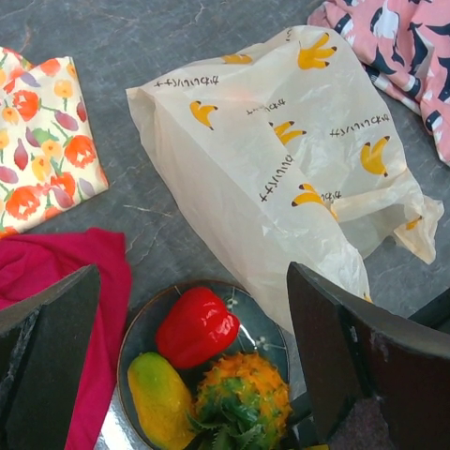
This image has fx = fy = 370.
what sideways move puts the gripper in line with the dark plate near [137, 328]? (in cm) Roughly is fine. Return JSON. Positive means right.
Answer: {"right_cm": -7}
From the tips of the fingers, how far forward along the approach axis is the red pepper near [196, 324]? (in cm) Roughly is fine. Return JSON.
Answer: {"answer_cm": 9}
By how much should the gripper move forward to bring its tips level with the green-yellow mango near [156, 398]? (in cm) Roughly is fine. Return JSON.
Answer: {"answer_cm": 2}
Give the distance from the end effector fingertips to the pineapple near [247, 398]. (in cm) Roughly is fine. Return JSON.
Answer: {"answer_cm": 26}
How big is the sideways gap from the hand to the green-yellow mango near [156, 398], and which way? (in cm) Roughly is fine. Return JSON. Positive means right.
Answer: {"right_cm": -4}
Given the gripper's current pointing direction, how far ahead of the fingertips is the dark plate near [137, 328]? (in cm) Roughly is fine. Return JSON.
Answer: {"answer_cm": 11}
